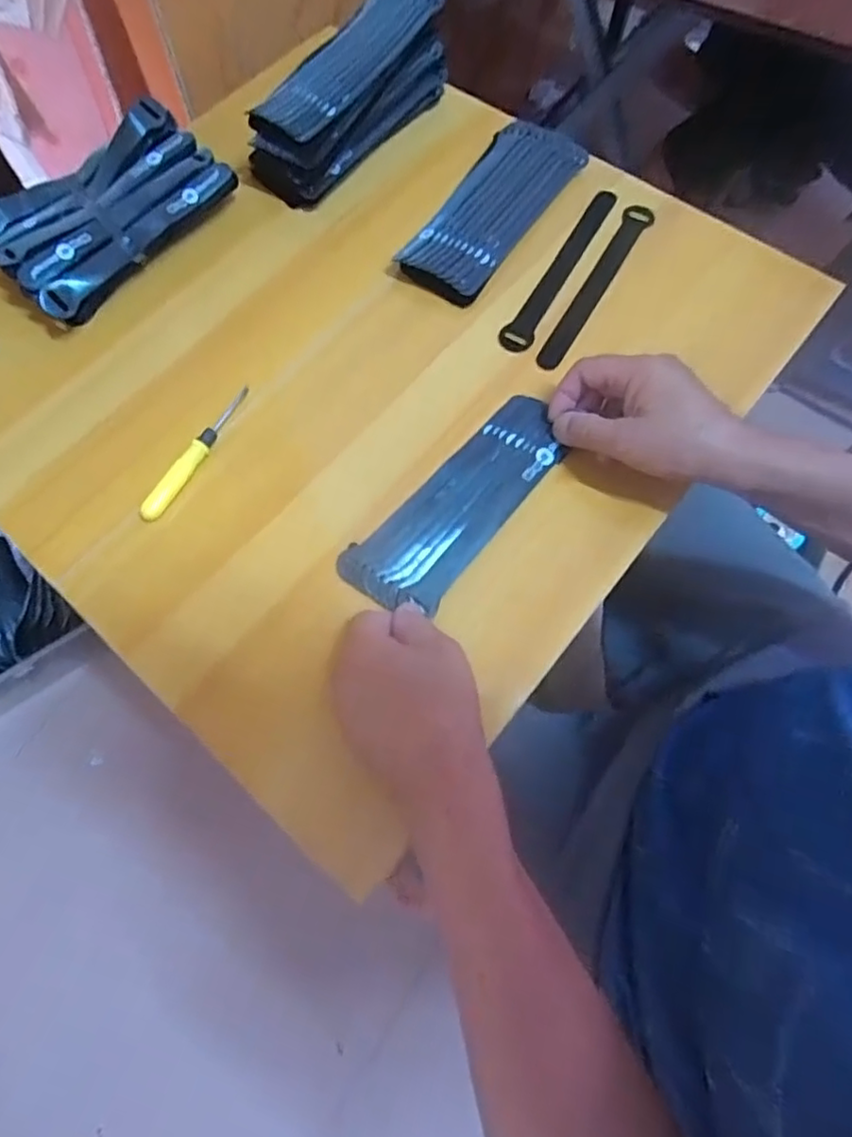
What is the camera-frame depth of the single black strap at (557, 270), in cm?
53.5
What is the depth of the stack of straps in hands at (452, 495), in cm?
45.6
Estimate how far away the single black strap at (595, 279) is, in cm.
52.6
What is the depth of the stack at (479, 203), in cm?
54.8
